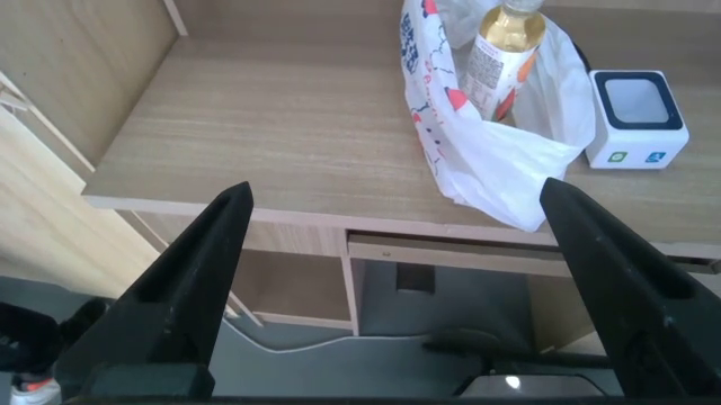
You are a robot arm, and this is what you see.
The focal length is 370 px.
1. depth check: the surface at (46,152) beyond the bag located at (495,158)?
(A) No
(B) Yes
B
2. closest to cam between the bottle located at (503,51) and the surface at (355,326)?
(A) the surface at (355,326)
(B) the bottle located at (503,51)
B
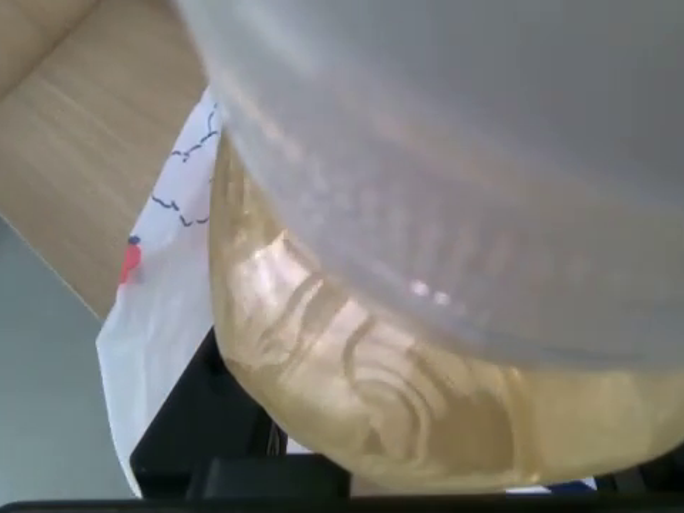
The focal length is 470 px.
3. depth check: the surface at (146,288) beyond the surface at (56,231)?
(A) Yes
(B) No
B
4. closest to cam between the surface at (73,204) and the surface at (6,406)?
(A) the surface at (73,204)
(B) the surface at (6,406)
A
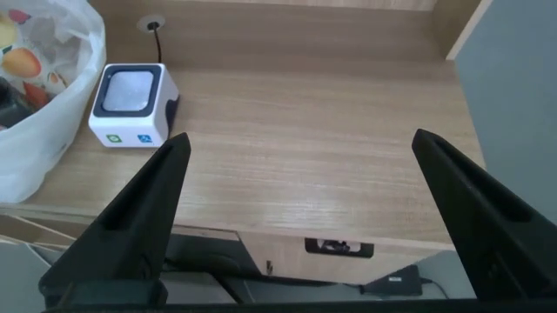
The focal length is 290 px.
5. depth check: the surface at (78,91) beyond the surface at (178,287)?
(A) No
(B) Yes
A
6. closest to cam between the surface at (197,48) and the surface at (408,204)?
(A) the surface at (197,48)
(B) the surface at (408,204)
B
